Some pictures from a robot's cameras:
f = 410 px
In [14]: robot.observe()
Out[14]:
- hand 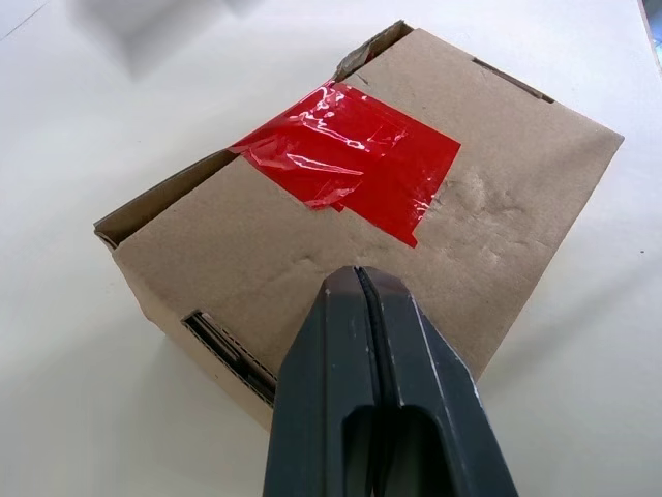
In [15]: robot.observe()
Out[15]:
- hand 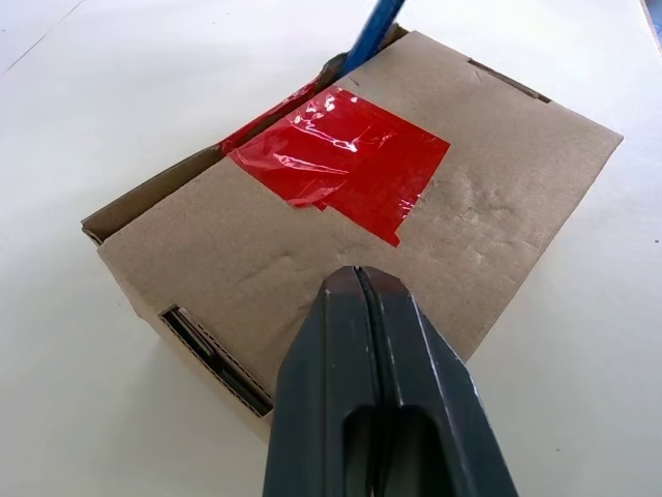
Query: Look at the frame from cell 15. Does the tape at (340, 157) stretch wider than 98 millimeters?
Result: No.
